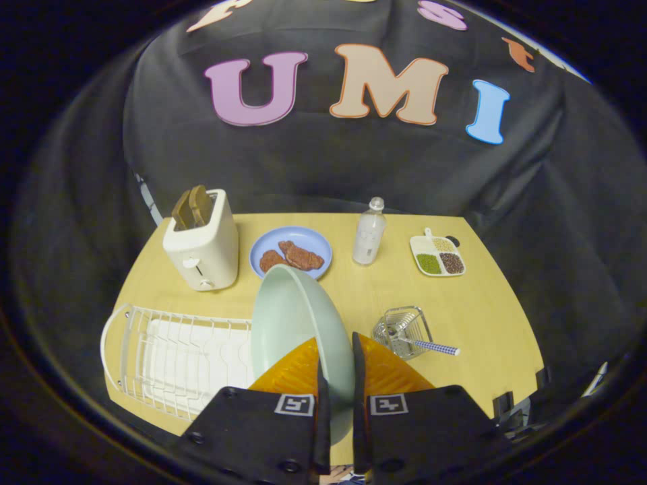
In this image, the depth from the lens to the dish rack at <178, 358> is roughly 13 inches.
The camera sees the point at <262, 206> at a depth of 33 inches.
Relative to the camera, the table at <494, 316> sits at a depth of 16 inches.
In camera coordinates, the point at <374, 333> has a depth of 15 inches.
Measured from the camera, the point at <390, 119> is 22 inches away.
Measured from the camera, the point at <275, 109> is 22 inches away.
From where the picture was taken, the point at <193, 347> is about 14 inches away.
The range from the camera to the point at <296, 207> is 33 inches.
